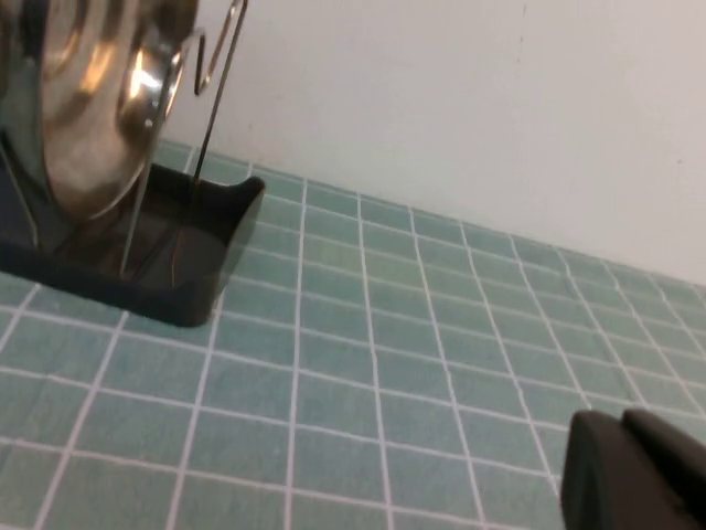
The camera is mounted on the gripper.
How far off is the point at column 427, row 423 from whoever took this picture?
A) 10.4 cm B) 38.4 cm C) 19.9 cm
B
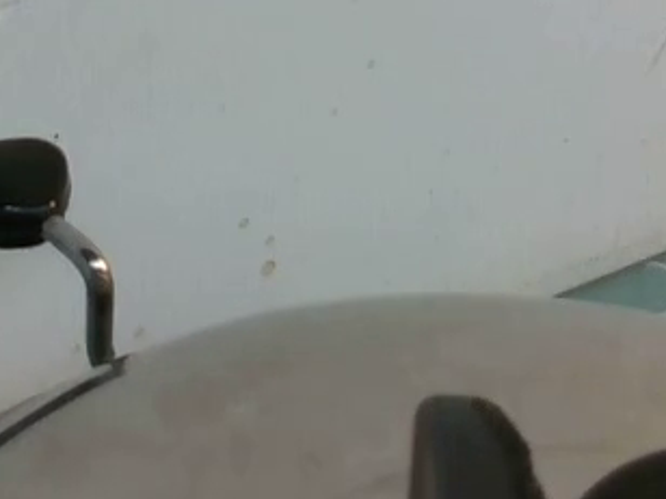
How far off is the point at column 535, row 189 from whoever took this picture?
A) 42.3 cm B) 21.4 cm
A
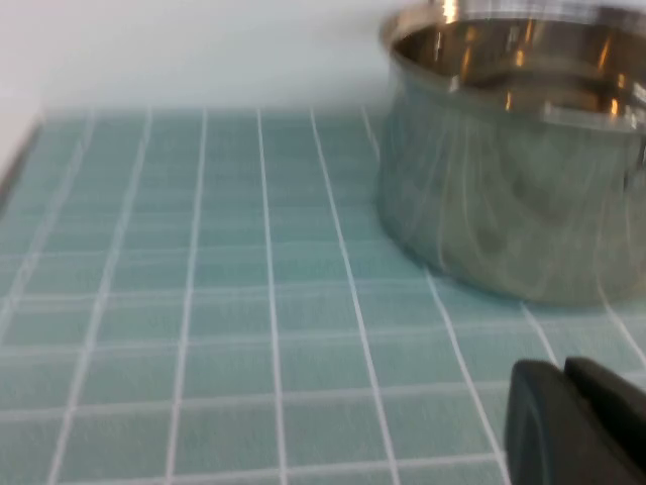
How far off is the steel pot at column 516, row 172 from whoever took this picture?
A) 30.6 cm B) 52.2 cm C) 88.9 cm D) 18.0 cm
A
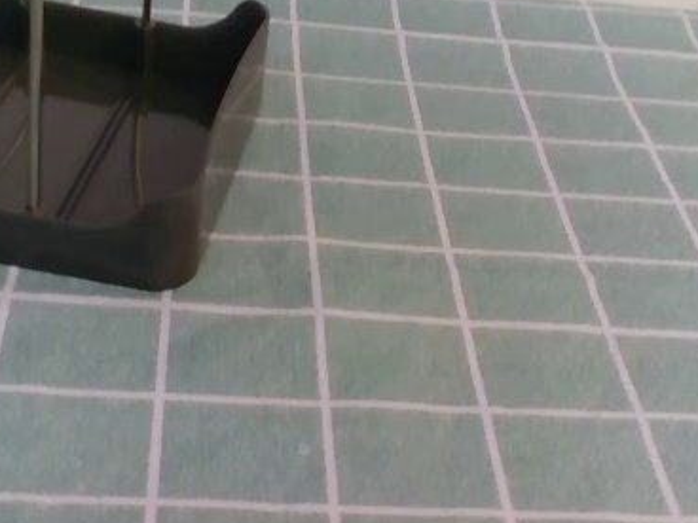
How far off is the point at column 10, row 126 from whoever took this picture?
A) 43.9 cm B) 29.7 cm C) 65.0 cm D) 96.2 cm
A
